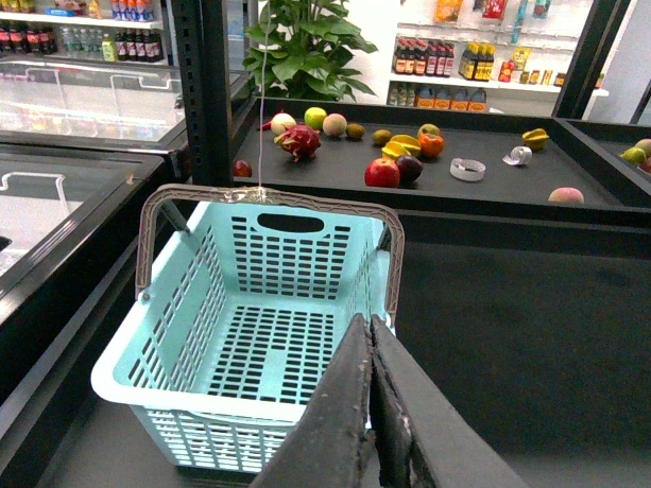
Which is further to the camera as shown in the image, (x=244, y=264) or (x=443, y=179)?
(x=443, y=179)

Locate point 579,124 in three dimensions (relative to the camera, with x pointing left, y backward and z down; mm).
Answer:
(-998, -1665, -470)

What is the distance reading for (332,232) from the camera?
2.268 ft

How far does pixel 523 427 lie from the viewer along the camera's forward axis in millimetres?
592

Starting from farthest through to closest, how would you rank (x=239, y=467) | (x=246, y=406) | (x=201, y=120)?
(x=201, y=120) → (x=239, y=467) → (x=246, y=406)

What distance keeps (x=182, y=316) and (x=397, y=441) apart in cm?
53.8

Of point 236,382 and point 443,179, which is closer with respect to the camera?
point 236,382

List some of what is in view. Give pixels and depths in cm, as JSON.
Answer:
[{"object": "black post", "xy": [200, 82], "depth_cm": 82.2}]

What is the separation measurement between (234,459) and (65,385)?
240 mm

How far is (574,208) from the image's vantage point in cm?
104.5

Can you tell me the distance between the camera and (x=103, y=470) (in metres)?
0.488

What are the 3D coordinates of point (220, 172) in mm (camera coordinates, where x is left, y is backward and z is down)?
(240, -965, -163)

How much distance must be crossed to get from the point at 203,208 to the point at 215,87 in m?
0.343

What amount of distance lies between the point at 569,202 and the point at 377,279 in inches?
33.09

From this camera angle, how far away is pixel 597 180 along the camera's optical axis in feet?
4.478

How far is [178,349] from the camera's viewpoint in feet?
1.807

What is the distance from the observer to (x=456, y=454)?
6.2 cm

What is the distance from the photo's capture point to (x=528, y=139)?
60.37 inches
